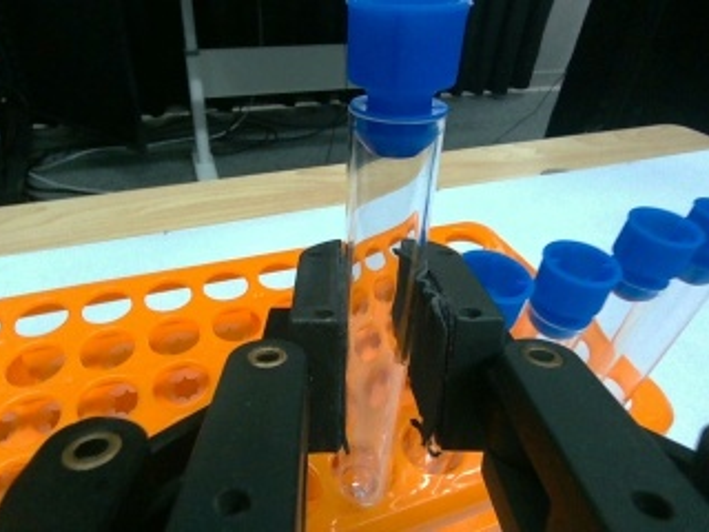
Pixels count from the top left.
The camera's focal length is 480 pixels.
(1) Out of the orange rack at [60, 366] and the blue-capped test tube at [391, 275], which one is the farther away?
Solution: The orange rack is further away.
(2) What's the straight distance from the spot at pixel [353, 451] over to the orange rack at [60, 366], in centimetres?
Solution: It comes to 12.0 centimeters.
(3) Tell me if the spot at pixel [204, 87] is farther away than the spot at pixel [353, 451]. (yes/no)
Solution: yes
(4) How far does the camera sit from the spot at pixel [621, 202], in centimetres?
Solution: It's about 37.9 centimeters away.
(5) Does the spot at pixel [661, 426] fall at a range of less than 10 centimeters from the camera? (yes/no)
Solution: no
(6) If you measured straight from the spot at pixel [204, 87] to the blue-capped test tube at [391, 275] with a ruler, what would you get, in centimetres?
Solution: 161.9 centimeters
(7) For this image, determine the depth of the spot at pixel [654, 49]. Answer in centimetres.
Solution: Close to 118.5 centimeters.
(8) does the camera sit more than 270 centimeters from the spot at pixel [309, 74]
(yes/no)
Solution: no
